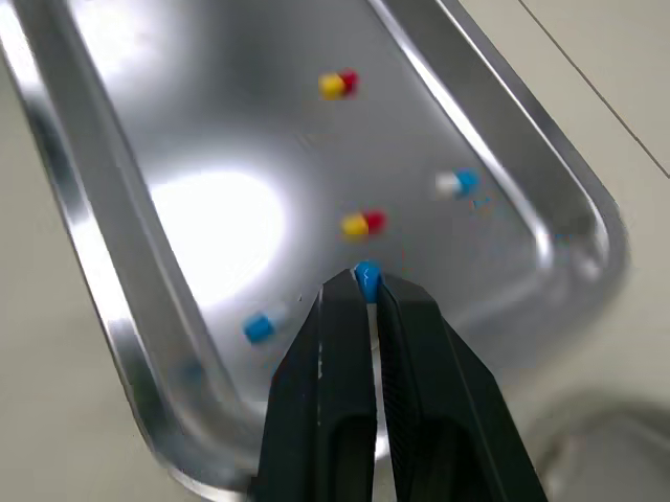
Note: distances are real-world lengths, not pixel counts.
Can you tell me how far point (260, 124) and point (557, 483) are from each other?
0.203 meters

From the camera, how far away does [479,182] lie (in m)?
0.206

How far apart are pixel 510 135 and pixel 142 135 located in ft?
0.578

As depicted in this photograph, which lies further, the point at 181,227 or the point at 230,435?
the point at 181,227

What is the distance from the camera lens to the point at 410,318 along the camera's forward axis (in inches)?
2.96

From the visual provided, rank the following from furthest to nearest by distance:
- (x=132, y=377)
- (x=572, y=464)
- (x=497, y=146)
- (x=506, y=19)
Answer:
(x=506, y=19)
(x=497, y=146)
(x=572, y=464)
(x=132, y=377)

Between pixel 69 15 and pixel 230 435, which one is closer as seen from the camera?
pixel 230 435

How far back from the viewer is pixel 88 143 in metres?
0.177

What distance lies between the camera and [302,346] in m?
0.073

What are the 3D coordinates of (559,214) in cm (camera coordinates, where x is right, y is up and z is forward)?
(10.4, 1.9, 18.7)

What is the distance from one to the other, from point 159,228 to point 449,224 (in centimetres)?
13.3

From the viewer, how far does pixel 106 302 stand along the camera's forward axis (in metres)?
0.142

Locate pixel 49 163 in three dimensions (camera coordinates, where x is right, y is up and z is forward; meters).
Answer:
(-0.111, 0.036, 0.155)

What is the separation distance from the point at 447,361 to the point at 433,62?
199 mm

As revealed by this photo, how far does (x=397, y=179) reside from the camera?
0.201 m

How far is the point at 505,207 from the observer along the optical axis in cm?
20.2

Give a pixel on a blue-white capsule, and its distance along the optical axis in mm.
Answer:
(364, 276), 100 mm

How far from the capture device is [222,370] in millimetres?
160
